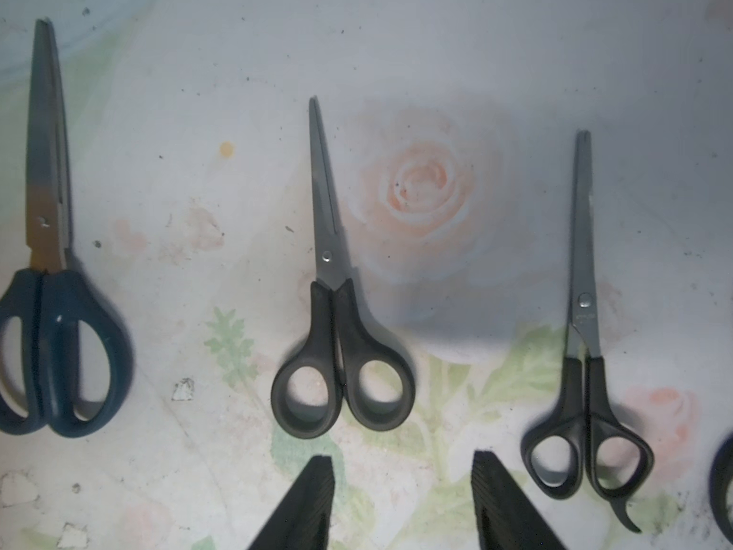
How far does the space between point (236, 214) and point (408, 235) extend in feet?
0.26

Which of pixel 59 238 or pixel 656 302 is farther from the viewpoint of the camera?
pixel 59 238

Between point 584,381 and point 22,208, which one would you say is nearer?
point 584,381

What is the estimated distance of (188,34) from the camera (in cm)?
14.9

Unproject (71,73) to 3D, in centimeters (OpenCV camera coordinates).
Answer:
(-13.1, -8.4, 15.6)

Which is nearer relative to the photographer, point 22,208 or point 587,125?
point 587,125

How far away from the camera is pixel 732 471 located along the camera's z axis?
0.433 ft

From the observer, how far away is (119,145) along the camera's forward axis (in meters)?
0.16

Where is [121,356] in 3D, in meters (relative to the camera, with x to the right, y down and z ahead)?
(-0.112, 0.035, 0.157)

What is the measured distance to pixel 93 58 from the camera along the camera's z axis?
15.5 cm

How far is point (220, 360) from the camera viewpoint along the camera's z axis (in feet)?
0.52

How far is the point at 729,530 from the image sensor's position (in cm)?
13.2

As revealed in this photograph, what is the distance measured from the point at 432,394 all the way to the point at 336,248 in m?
0.08

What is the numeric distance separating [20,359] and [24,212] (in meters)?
0.07

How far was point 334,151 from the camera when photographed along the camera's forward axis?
0.14m

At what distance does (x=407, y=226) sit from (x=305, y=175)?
0.05 m

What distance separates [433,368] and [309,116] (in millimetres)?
120

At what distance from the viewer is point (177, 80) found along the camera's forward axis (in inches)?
5.95

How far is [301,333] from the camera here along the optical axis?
15.2cm

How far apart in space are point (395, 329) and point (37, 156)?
17.5 centimetres

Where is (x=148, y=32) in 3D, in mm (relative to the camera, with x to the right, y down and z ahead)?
(-95, -99, 151)
